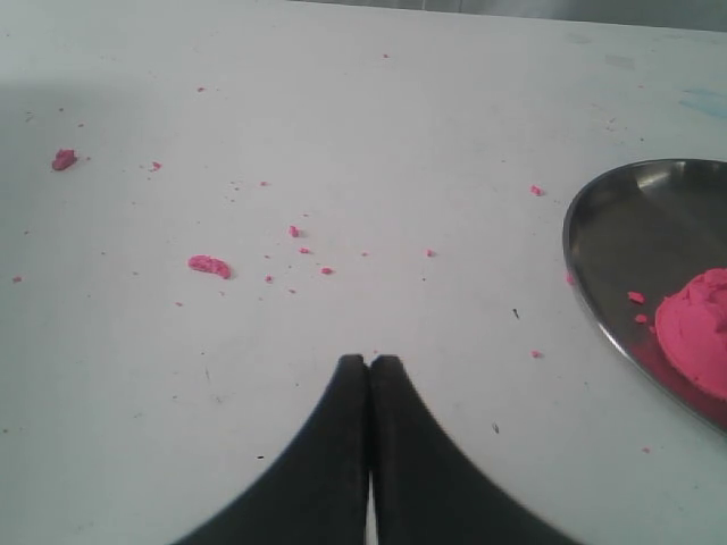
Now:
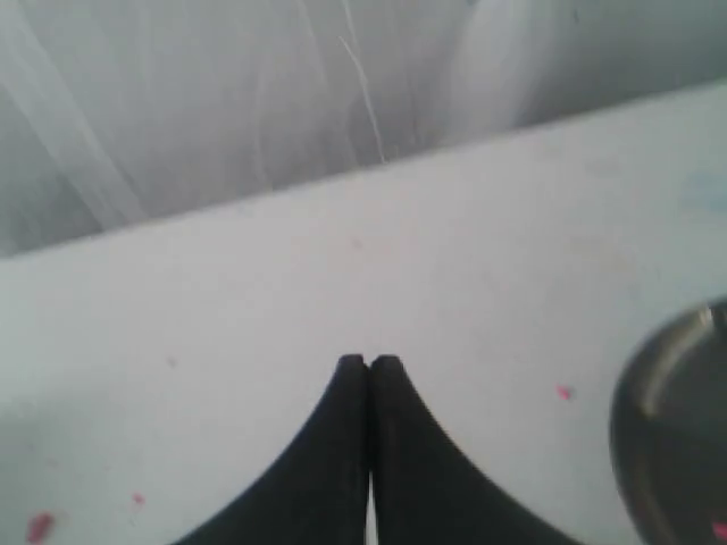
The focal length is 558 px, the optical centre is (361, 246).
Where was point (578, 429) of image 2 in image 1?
[541, 206]
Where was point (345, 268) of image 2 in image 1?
[366, 65]
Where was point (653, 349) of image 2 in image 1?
[625, 172]
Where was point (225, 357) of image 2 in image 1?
[238, 87]
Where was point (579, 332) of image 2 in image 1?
[564, 155]
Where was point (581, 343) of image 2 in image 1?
[563, 161]
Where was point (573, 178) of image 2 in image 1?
[594, 67]
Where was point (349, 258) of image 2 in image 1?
[371, 60]
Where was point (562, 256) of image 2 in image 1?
[567, 109]
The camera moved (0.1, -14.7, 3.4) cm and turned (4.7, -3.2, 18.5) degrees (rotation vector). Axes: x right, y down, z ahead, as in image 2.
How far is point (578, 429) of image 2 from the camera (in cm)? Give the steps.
Match in image 1: (541, 206)
Lens distortion: small
Corrected for the turn = (541, 206) rotated by (-4.7, 3.2, -18.5) degrees = (559, 190)
Parallax in y = 190 - 429 = -239 px
Pixels from centre = 190 - 246 = -56 px
Depth = (focal length * move down - pixels from centre * move ahead) / parallax = (558 * (-14.7) - (-56) * 3.4) / (-239) = (-8202.6 - (-190.4)) / (-239) = -8012.2 / (-239) = 33.5 cm
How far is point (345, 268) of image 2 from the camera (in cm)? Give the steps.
Match in image 1: (366, 65)
Lens distortion: small
Corrected for the turn = (366, 65) rotated by (-4.7, 3.2, -18.5) degrees = (347, 116)
Parallax in y = 116 - 268 = -152 px
Pixels from centre = 116 - 246 = -130 px
Depth = (focal length * move down - pixels from centre * move ahead) / parallax = (558 * (-14.7) - (-130) * 3.4) / (-152) = (-8202.6 - (-442)) / (-152) = -7760.6 / (-152) = 51.1 cm
